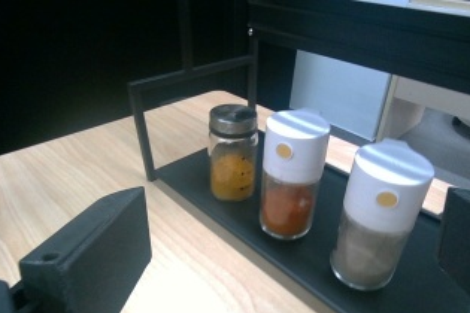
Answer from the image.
I'm curious how long the orange-spice jar seen at (291,175) is. Give it in cm. Leave out the unit.
14.4
How wide should I open the fingers to get around the yellow-spice jar seen at (233,152)? Give it in cm. Leave out the unit.
5.8
For the grey-spice jar seen at (381,216), is its width over 10 centimeters?
no
Judging by the image, how wide do you think the orange-spice jar seen at (291,175) is? Give it in cm. Leave out the unit.
5.9
Pick the farther one: the orange-spice jar seen at (291,175) or the yellow-spice jar seen at (233,152).
yellow-spice jar
Along whichever side is longest, how long is the yellow-spice jar seen at (233,152)? Give it in cm. Leave out the unit.
12.2
how big is the grey-spice jar seen at (381,216) lengthwise
Give it in cm. Leave out the unit.
14.6
